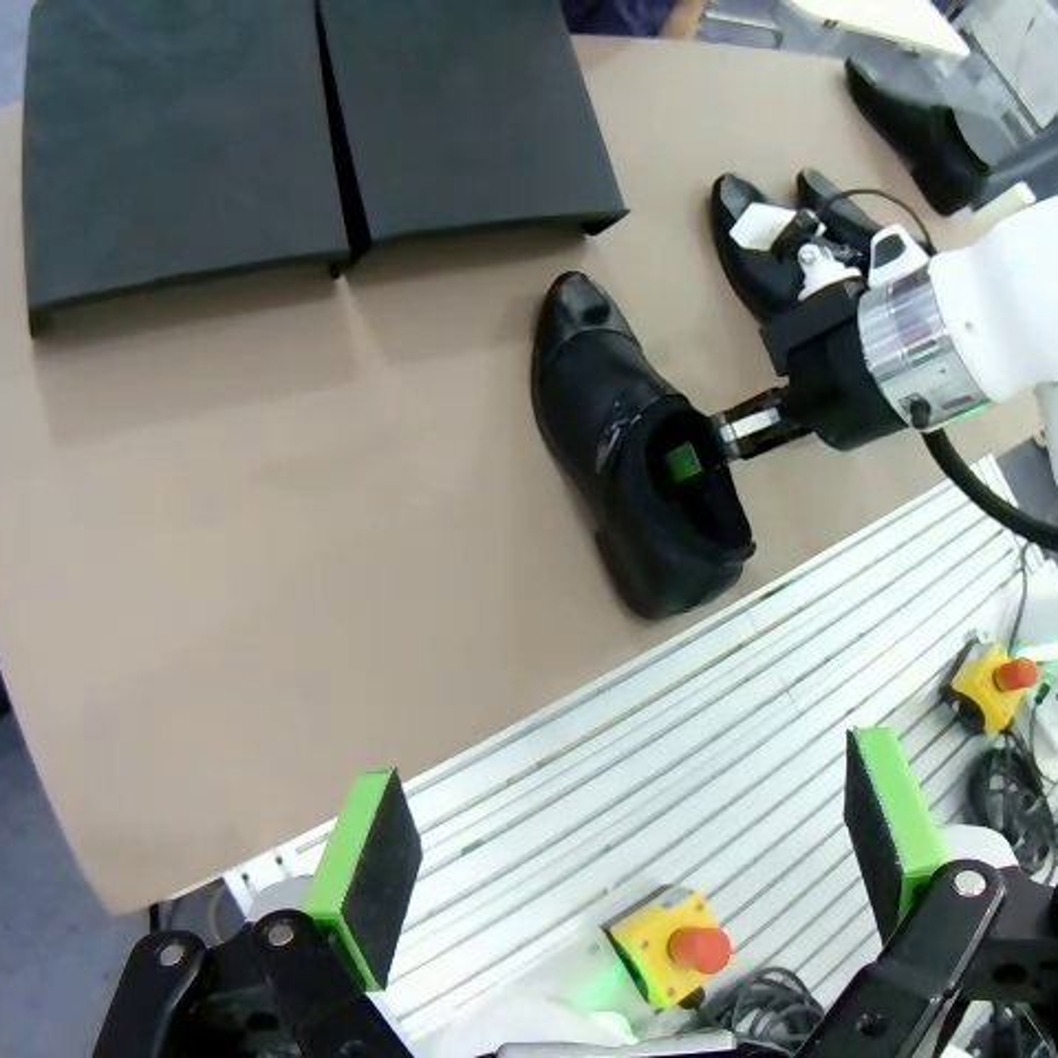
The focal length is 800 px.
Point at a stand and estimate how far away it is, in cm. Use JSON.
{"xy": [307, 133], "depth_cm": 46.1}
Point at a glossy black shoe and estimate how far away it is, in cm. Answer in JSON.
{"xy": [629, 461], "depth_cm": 50.7}
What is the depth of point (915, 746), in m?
0.830
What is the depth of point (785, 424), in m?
0.462
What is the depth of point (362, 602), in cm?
47.7
